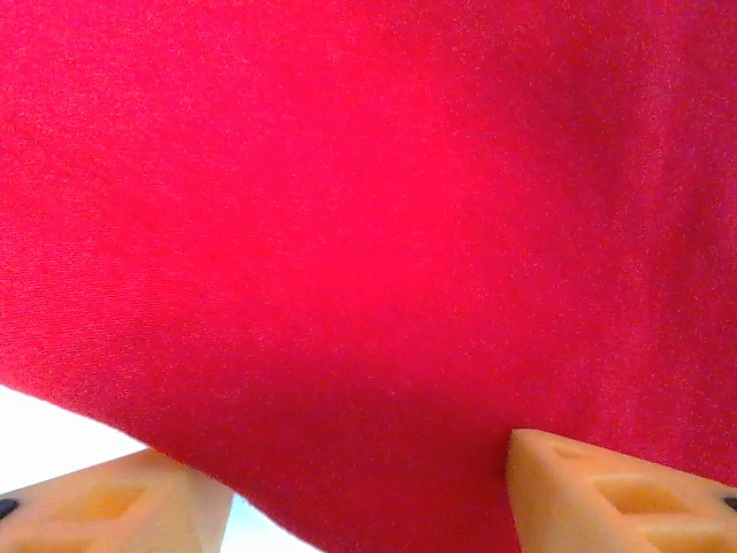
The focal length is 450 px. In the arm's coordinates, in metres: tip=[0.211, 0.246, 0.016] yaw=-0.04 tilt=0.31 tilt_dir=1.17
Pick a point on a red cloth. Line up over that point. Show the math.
Red cloth: at (326, 244)
Going straight down, the gripper lands at: (371, 452)
Error right in the image ≈ -0.008 m
Error up in the image ≈ 0.043 m
Image right, in the arm's axes = (cos(yaw), sin(yaw)) = (cos(-0.04), sin(-0.04)) = (0.999, -0.040)
Image up, in the arm's axes = (-sin(yaw), cos(yaw)) = (0.040, 0.999)
Move = error right * image right + error up * image up = -0.008 * (0.999, -0.040) + 0.043 * (0.040, 0.999) = (-0.006, 0.043) m
New position = tip + move = (0.211, 0.246) + (-0.006, 0.043) = (0.205, 0.289) m
Distance to move = sqrt((-0.006)^2 + 0.043^2) = 0.043 m
Lined up before moving (within 0.02 m)? 0.043 >= 0.02, so no
